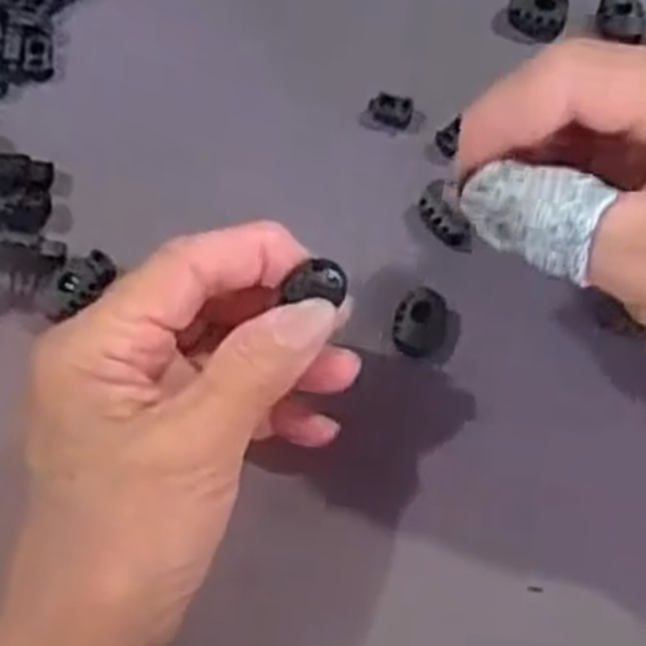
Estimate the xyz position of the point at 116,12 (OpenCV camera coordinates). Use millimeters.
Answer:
(-78, -115, 415)

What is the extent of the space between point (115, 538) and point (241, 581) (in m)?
0.07

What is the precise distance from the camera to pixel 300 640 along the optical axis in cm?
31.1

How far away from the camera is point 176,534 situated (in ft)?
0.86

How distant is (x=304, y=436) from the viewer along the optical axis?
323 millimetres

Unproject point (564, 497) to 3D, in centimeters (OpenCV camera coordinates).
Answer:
(8.6, 6.2, 35.8)

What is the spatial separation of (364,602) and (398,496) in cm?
3.6

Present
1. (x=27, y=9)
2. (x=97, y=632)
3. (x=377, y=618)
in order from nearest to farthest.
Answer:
1. (x=97, y=632)
2. (x=377, y=618)
3. (x=27, y=9)

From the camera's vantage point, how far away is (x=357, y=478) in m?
0.33

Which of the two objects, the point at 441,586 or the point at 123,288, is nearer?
the point at 123,288

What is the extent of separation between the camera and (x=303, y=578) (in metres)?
0.32

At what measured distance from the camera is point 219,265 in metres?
0.29

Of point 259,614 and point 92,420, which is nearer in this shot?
point 92,420

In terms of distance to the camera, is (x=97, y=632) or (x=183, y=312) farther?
(x=183, y=312)

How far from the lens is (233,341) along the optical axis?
0.29 meters

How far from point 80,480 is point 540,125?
148 millimetres

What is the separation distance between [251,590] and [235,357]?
0.08m

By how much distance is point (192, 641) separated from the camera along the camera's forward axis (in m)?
0.31

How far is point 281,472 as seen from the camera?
330mm

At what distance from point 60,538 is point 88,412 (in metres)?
0.03

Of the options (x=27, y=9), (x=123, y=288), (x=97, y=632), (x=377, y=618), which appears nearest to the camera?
(x=97, y=632)

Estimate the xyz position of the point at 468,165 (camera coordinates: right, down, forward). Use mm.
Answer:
(39, -41, 282)

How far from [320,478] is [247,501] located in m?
0.03
